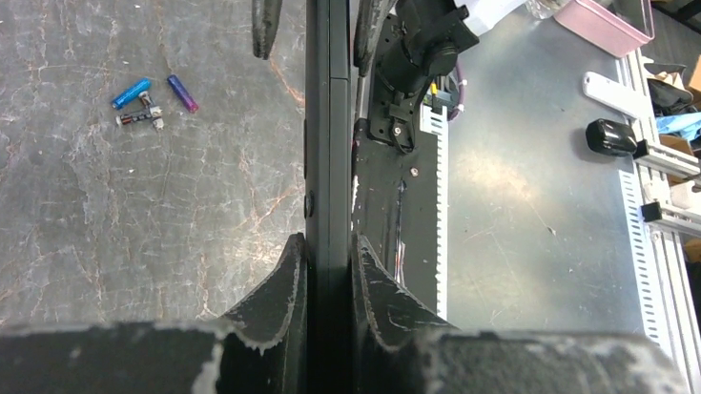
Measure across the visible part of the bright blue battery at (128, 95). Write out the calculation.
Real span ≈ 4.2 cm
Opposite edges: (114, 106), (149, 80)
Span in pixels = √((149 − 114)² + (106 − 80)²) = 44 px
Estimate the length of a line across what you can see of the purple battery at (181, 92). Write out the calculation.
Real span ≈ 4.6 cm
Opposite edges: (169, 75), (195, 111)
Span in pixels = √((195 − 169)² + (111 − 75)²) = 44 px
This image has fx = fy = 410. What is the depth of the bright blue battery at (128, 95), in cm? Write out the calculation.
Depth = focal length × real span ÷ span in pixels = 410 × 4.2 ÷ 44 = 39.1 cm
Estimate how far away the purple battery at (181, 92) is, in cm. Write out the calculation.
Depth = focal length × real span ÷ span in pixels = 410 × 4.6 ÷ 44 = 42.9 cm
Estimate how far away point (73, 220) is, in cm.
36.0
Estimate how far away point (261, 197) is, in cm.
43.1
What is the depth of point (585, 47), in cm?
74.7
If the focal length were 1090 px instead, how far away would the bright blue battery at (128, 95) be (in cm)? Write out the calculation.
Depth = focal length × real span ÷ span in pixels = 1090 × 4.2 ÷ 44 = 104.0 cm
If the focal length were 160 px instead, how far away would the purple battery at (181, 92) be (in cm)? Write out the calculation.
Depth = focal length × real span ÷ span in pixels = 160 × 4.6 ÷ 44 = 16.7 cm
